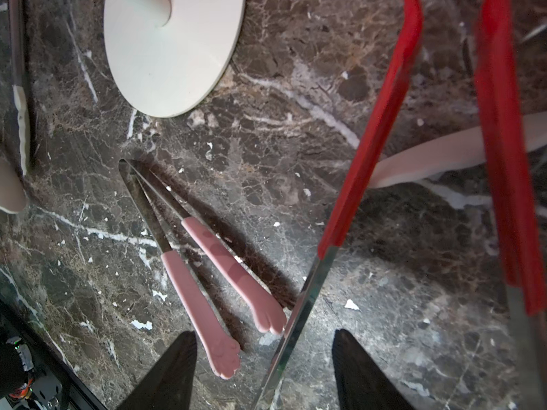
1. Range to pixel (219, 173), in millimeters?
171
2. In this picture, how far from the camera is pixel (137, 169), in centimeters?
19.5
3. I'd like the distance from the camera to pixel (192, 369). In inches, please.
2.9
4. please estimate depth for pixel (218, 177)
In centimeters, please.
17.2
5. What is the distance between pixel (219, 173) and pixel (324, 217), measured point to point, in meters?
0.083
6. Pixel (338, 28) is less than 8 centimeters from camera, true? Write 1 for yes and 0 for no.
0
